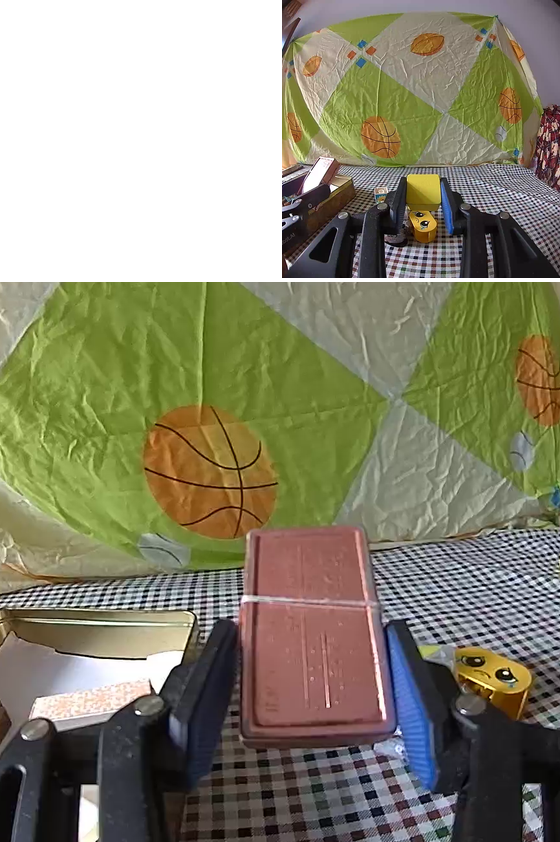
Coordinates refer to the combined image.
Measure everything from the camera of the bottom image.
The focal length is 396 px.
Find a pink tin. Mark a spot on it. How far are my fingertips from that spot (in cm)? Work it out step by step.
Where the fingertips would meet: at (309, 632), depth ≈ 13.1 cm
Pink tin: at (315, 637), depth ≈ 11.1 cm
Ahead = object depth − fingertip depth = 11.1 − 13.1 = -2.0 cm
Right of the fingertips ≈ 0.2 cm
Down from the fingertips ≈ -0.3 cm
Distance = √(ahead² + right² + down²) = √((-2.0)² + 0.2² + (-0.3)²) = 2.0 cm
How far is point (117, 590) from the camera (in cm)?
43.2
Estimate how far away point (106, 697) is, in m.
0.185
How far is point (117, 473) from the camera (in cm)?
40.4
